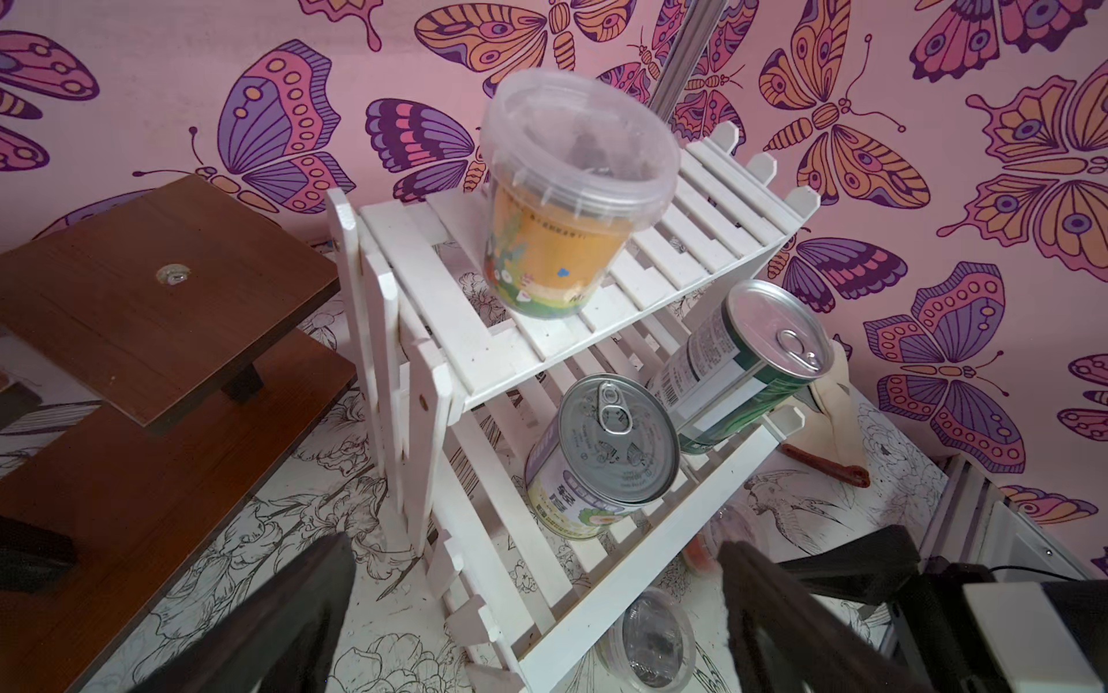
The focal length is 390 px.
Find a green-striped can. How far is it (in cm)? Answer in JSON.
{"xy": [756, 352], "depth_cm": 23.2}
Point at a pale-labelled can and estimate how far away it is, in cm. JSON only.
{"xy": [602, 460], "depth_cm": 21.2}
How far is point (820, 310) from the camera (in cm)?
67.5
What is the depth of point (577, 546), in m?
0.260
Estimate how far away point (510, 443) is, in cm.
29.0
